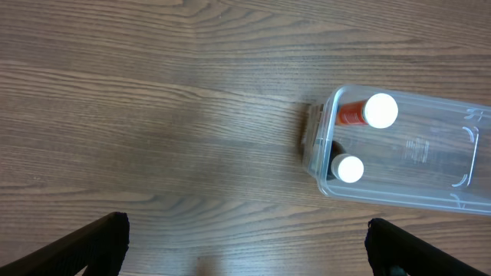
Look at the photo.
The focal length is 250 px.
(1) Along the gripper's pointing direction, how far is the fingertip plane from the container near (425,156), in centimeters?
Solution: 28.3 centimeters
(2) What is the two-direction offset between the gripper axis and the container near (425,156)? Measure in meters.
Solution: right 0.295 meters; down 0.134 meters
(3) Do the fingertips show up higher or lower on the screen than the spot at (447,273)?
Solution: higher
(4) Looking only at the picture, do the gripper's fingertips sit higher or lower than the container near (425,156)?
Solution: lower
